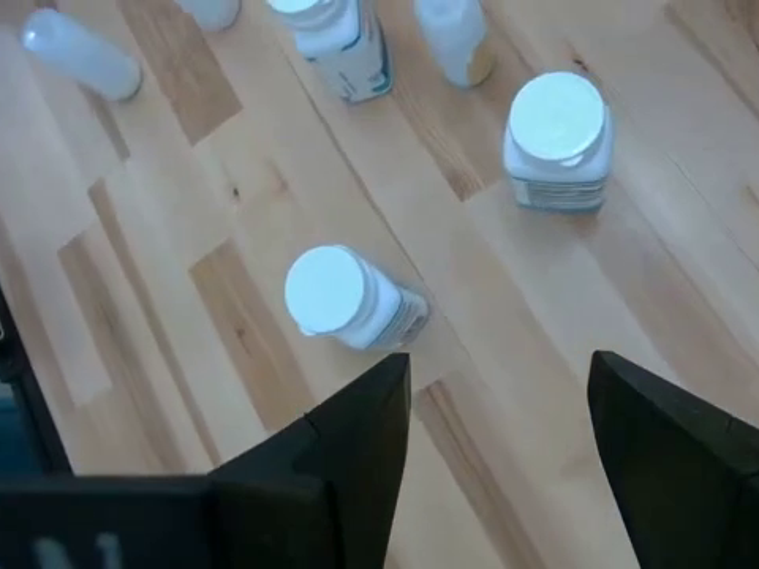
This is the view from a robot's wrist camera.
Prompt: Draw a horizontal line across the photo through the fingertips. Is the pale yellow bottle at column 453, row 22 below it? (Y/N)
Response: N.

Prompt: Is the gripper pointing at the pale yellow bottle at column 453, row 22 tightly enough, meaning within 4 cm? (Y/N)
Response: N

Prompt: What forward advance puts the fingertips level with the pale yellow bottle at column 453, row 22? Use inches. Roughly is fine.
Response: The pale yellow bottle at column 453, row 22 is 7 in ahead.

